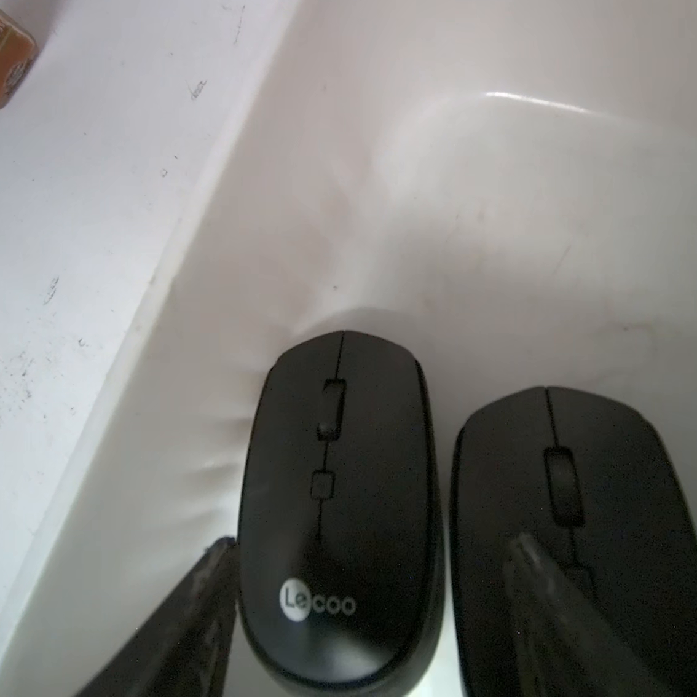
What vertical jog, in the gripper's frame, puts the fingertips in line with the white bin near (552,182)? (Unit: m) Up 0.066 meters.
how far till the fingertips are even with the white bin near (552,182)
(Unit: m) 0.078 meters.
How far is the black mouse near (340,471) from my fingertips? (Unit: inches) 1.0 inches.
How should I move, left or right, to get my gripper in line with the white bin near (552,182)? Right.
